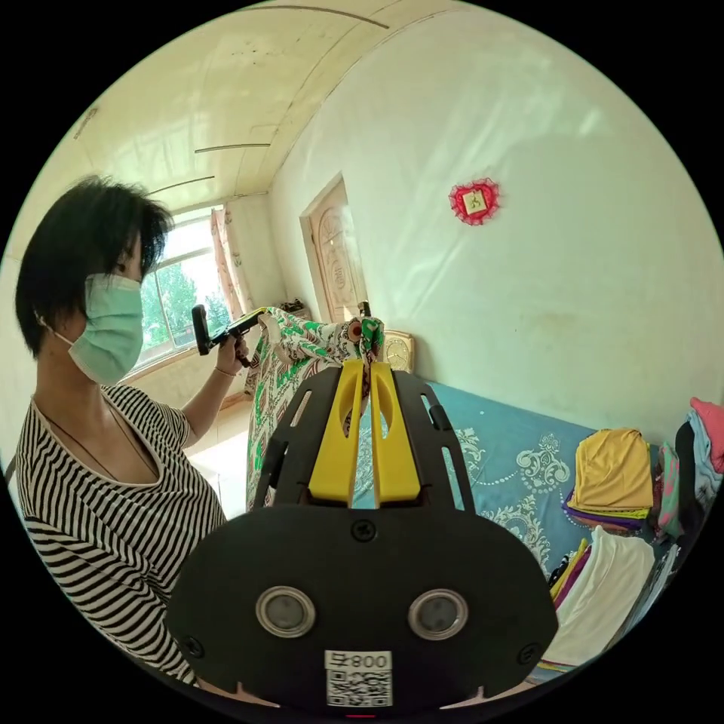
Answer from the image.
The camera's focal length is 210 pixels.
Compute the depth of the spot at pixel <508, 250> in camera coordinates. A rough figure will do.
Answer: 80 cm.
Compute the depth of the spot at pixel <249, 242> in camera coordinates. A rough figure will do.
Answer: 288 cm.
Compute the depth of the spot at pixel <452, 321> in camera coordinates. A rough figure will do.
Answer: 124 cm.
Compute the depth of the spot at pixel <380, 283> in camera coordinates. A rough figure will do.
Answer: 164 cm.
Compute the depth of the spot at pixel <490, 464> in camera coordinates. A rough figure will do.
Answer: 78 cm.
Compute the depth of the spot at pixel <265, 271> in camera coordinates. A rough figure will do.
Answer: 318 cm.
